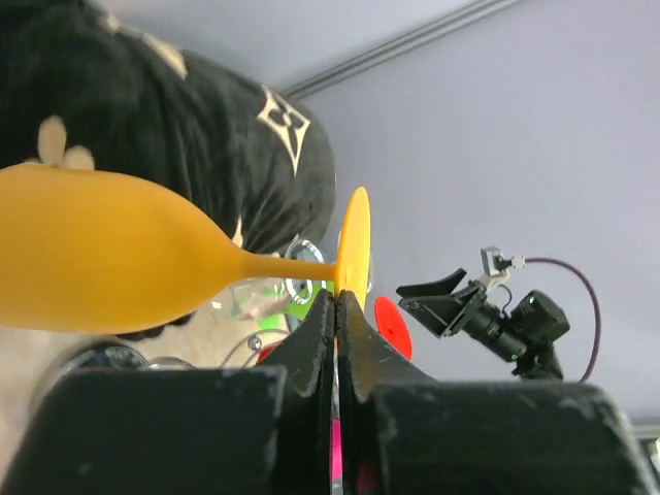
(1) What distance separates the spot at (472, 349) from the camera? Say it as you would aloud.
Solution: one thousand forty-seven millimetres
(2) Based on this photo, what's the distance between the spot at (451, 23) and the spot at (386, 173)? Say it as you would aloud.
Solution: three hundred fifty-nine millimetres
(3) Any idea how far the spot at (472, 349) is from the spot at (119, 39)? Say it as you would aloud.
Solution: nine hundred eighty-five millimetres
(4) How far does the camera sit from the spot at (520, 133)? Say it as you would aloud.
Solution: eight hundred ninety-two millimetres
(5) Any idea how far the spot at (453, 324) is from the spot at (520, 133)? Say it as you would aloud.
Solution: five hundred twenty-six millimetres
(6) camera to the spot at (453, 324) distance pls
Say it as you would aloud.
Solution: five hundred ninety-nine millimetres
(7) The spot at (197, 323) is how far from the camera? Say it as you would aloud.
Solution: six hundred forty-one millimetres
